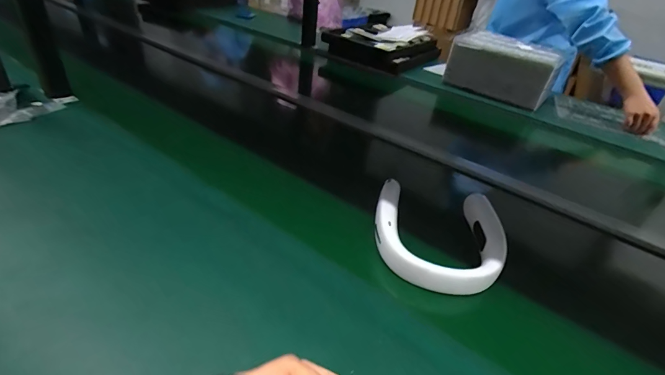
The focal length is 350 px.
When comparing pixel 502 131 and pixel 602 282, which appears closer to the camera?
pixel 502 131

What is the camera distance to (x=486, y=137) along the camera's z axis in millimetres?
1289

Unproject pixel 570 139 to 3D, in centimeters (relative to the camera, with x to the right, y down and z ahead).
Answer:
(83.1, -16.8, 123.8)

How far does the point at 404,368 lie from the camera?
0.381m

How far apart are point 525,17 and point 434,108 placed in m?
0.480

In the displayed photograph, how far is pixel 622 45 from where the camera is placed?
106.6 centimetres

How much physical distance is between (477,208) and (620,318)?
1.401 metres

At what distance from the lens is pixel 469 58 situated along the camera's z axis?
1206 millimetres

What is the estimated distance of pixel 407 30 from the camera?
4.983 ft

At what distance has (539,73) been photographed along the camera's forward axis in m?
1.112

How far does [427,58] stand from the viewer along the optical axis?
4.911 ft

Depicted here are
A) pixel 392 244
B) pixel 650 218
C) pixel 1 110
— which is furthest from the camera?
pixel 650 218

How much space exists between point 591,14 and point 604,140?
41.6cm

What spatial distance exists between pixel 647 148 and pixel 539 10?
636 millimetres

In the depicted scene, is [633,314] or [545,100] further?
[633,314]

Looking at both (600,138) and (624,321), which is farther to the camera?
(624,321)

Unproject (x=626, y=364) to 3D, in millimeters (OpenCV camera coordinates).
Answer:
(394, 236, 474)

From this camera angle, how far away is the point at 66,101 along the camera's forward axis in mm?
757

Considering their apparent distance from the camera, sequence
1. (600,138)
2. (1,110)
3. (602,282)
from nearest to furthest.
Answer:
1. (1,110)
2. (600,138)
3. (602,282)

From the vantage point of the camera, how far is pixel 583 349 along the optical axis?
1.601ft

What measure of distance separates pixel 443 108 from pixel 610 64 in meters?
0.508

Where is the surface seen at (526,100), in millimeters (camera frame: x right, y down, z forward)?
(636, -284, 1164)

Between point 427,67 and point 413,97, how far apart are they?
15.3 centimetres
